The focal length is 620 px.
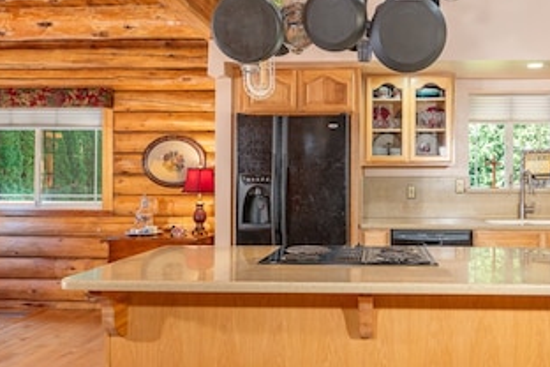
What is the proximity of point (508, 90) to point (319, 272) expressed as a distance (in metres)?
3.38

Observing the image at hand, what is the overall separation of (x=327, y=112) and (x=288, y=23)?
2.03 m

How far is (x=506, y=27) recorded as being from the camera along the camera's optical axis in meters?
4.29

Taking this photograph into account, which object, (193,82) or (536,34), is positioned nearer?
(536,34)

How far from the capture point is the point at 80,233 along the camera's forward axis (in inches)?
236

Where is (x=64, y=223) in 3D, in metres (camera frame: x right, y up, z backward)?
(-1.92, -0.36, -6.03)

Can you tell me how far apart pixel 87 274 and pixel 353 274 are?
0.97m

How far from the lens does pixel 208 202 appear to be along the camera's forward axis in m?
5.75

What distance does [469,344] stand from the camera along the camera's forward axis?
2.41m

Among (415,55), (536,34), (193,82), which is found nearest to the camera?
(415,55)

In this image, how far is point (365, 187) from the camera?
5.14m

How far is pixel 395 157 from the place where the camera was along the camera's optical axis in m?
4.81

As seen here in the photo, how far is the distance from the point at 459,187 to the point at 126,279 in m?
3.44

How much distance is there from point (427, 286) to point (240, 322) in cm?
83

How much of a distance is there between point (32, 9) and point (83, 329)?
258 centimetres

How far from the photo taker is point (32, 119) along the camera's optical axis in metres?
6.20

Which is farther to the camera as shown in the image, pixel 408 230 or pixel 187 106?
pixel 187 106

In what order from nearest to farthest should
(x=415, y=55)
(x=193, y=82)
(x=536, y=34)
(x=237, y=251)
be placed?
(x=415, y=55)
(x=237, y=251)
(x=536, y=34)
(x=193, y=82)

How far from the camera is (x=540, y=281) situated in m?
2.07

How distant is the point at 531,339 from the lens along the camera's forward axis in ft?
7.76

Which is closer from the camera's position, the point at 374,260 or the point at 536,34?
the point at 374,260

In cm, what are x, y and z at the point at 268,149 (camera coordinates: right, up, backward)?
(-4, 25, -454)

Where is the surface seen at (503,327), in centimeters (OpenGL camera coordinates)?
(89, -56, -238)
